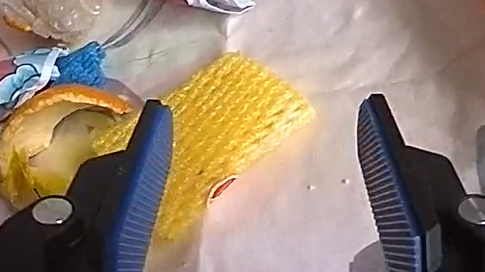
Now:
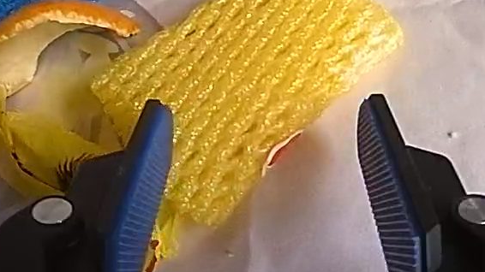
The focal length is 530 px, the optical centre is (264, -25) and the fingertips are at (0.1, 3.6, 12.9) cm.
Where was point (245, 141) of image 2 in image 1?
[195, 181]
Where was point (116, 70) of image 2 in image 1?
[110, 135]
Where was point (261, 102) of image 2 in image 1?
[207, 155]
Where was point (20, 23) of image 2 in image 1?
[42, 101]
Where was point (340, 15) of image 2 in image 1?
[267, 97]
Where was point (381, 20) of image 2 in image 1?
[297, 100]
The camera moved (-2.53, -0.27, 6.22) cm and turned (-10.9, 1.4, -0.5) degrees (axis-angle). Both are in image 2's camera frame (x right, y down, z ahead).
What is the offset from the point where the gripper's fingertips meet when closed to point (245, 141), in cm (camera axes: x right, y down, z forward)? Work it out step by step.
Match in image 1: (195, 181)
Lens distortion: too large to triangulate
Depth by eye: about 12.7 cm
Right of the camera = (x - centre x) * depth / focal length = (245 - 264) * 12.7 / 530 = -0.5 cm
Down from the camera = (y - centre y) * depth / focal length = (141 - (-25)) * 12.7 / 530 = 4.0 cm
From the fingertips = (right, down, depth) - fingertips = (-0.5, 4.0, 12.7) - (0.1, 3.6, 12.9) = (-0.6, 0.4, -0.2) cm
Would the fingertips close on that exact spot? yes
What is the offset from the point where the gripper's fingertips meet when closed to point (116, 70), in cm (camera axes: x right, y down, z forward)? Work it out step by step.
Match in image 1: (110, 135)
Lens distortion: too large to triangulate
Depth by eye: about 15.1 cm
Right of the camera: about -4.4 cm
Down from the camera: about 2.8 cm
From the fingertips = (right, down, depth) - fingertips = (-4.4, 2.8, 15.1) - (0.1, 3.6, 12.9) = (-4.5, -0.8, 2.2) cm
Would the fingertips close on that exact spot? no
